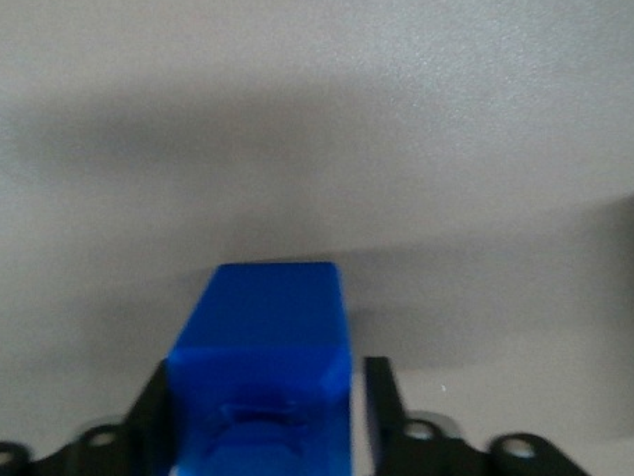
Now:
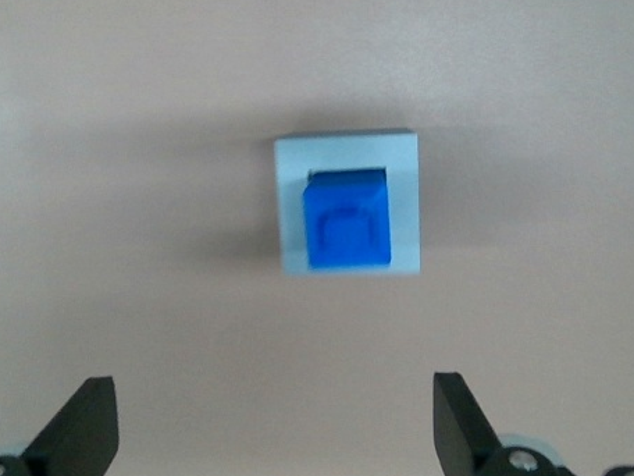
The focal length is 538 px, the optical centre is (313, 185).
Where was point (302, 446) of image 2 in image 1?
out of view
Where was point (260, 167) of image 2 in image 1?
[589, 267]
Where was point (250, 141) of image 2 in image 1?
[567, 213]
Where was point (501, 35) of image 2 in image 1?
out of view
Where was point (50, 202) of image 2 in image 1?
[126, 387]
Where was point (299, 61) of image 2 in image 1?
out of view
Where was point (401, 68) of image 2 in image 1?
out of view
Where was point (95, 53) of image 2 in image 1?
[203, 56]
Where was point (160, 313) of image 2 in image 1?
out of view
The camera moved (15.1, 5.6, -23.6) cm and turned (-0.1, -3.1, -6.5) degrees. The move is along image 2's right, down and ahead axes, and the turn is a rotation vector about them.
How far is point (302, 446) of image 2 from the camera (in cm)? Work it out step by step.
In image 1: out of view, so can't triangulate
Estimated depth ≈ 46.2 cm
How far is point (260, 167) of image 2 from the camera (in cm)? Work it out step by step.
In image 1: (589, 267)
Lens distortion: small
Without the rotation = (589, 267) rotated by (0.1, 3.1, 6.5) degrees = (615, 302)
Shift in x = 615 - 260 = 355 px
Pixels from centre = 615 - 313 = 302 px
Depth = (focal length × move right - pixels from centre × move ahead) / shift = (538 × 15.1 - 302 × (-23.6)) / 355 = (8123.8 - (-7127.2)) / 355 = 15251 / 355 = 43.0 cm
